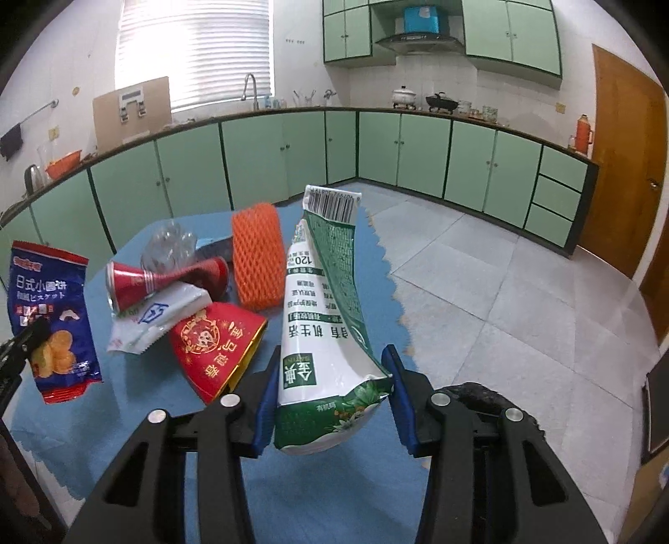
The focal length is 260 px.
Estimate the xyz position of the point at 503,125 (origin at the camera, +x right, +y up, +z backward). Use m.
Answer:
(1.502, 1.423, -1.582)

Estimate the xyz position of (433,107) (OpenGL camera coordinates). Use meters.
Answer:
(0.872, 1.564, -1.745)

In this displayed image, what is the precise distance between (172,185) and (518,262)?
7.058 ft

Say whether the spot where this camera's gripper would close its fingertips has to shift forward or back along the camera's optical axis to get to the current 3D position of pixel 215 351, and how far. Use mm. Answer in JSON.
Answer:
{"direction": "forward", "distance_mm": 69}

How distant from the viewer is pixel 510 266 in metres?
1.247

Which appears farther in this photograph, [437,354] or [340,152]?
[340,152]

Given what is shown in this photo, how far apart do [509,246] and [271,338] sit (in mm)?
1756

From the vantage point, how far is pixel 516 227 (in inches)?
62.38

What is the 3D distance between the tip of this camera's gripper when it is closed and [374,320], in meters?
0.140

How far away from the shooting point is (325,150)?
6.567 ft

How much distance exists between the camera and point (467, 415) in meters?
0.065

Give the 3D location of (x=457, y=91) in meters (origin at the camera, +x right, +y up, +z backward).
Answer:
(1.157, 1.829, -1.707)

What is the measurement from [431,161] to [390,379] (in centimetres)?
218.1

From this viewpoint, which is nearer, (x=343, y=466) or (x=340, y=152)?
(x=343, y=466)

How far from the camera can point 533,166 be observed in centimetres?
126.2

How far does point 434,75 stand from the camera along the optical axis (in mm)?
1746

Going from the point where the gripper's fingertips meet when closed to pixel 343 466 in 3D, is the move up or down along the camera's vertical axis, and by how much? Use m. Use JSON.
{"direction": "down", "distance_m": 0.093}

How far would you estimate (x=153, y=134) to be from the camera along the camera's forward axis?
0.988 m

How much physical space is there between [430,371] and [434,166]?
1.734m

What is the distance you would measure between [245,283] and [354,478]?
214 millimetres

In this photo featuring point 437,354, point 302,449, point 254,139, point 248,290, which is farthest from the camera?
point 254,139

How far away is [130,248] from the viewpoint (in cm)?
43.0

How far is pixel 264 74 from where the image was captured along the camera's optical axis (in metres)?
1.694

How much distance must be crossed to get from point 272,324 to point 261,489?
16.6 centimetres

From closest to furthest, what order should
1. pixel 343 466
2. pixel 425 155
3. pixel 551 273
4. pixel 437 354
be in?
pixel 343 466
pixel 437 354
pixel 551 273
pixel 425 155

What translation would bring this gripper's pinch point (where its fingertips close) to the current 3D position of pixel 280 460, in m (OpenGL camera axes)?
(-0.041, -0.092, -0.025)

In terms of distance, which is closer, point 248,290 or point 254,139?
point 248,290
